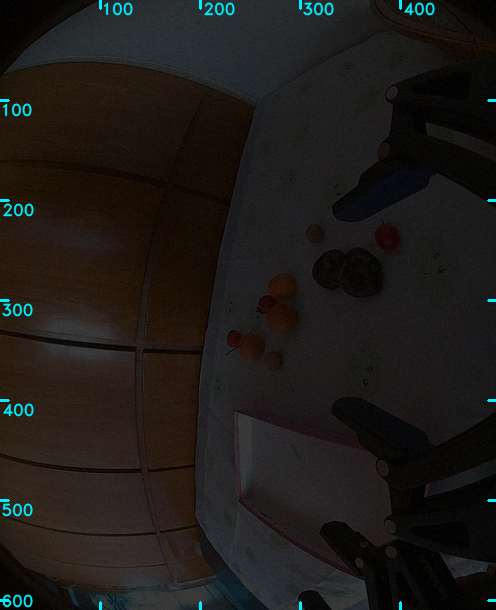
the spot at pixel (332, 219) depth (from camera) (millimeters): 275
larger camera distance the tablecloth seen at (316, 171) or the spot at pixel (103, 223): spot at pixel (103, 223)
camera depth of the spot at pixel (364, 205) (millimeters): 89
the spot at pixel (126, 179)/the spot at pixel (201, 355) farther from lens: spot at pixel (201, 355)
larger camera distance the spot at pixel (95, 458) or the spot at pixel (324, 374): spot at pixel (95, 458)
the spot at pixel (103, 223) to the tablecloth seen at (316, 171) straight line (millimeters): 433
